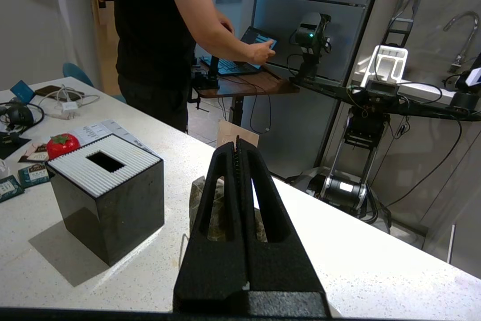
If I flick the black cube box at (107, 176) sideways toward whichever left-or-right border of the image is closest, does it go right or left? Format: JSON -> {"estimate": "left"}
After a horizontal flip (left swapped with right), which half of the image would the black cube box at (107, 176) be in, right or left? Format: JSON -> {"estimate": "right"}
